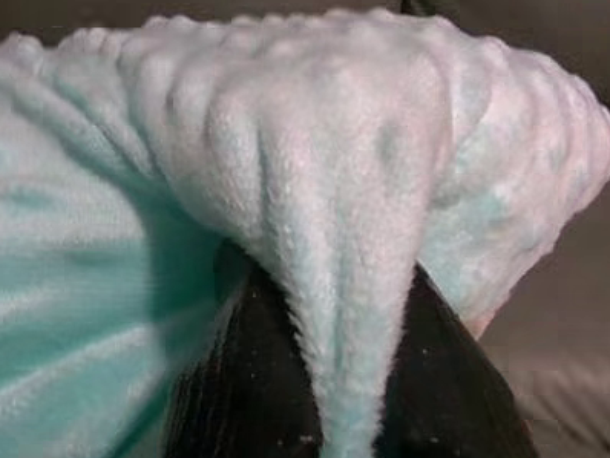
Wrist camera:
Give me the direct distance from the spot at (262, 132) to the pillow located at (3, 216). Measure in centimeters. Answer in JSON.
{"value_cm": 5.2}

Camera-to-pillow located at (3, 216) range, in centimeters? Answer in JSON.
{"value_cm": 10.1}

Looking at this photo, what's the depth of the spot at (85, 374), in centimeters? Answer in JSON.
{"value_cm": 10.2}

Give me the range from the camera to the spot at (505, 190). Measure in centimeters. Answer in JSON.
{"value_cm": 12.0}

